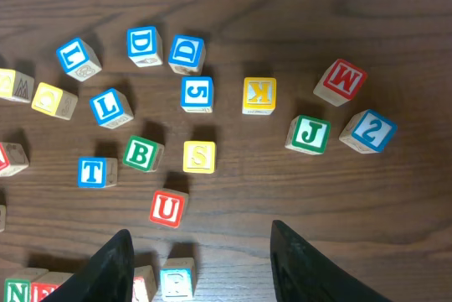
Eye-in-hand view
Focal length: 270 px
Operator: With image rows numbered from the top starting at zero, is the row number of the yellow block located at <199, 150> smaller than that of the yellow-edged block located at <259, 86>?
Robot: No
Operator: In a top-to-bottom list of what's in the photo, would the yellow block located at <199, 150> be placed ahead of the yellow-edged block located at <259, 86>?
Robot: No
